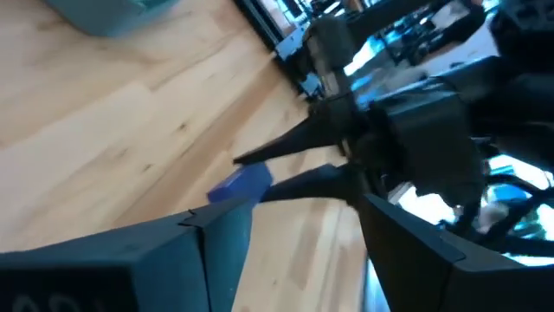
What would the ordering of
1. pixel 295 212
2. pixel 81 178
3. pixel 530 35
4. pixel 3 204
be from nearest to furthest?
pixel 530 35 < pixel 3 204 < pixel 81 178 < pixel 295 212

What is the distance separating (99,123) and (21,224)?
109mm

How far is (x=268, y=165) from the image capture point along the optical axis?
44.8 cm

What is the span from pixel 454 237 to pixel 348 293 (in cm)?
46.6

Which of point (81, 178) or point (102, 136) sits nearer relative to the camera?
point (81, 178)

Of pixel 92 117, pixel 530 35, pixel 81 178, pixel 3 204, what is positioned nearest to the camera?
pixel 530 35

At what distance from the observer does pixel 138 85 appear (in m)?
0.323

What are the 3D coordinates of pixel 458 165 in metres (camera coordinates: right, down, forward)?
(0.094, 0.004, 0.147)

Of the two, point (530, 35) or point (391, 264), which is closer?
point (391, 264)

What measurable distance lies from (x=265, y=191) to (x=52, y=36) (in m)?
0.263

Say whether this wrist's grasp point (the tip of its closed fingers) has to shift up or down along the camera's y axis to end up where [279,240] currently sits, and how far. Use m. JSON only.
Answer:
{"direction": "down", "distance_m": 0.098}

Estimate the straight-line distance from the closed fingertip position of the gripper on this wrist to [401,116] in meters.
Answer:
0.091

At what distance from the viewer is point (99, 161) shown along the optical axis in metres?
0.261

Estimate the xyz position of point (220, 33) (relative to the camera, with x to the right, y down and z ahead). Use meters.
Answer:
(-0.103, -0.217, 0.483)

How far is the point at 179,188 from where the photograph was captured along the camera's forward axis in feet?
1.029

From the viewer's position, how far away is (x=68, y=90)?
26.4 cm

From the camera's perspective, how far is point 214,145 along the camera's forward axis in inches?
14.86

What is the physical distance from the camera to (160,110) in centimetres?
33.4

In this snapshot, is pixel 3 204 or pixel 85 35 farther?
pixel 85 35

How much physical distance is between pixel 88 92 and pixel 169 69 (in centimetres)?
11.2

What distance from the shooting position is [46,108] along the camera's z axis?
244mm

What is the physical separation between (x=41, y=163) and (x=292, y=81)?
1.573 ft

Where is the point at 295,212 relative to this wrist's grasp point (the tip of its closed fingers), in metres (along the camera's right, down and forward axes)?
(0.016, 0.068, 0.344)

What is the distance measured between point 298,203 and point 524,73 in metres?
0.343

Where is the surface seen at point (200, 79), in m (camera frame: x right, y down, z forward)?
(-0.115, -0.115, 0.405)

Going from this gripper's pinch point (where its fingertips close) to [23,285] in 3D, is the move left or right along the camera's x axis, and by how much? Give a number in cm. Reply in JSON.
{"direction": "left", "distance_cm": 4.3}

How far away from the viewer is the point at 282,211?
43.1 cm
